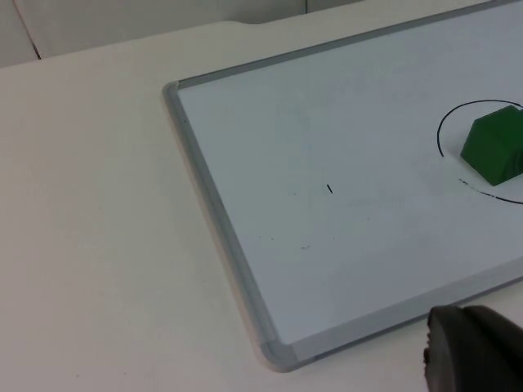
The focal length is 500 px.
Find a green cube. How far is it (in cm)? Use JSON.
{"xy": [496, 146], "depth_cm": 47.7}
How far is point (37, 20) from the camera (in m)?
0.649
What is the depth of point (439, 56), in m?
0.645
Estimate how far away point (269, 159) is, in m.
0.537
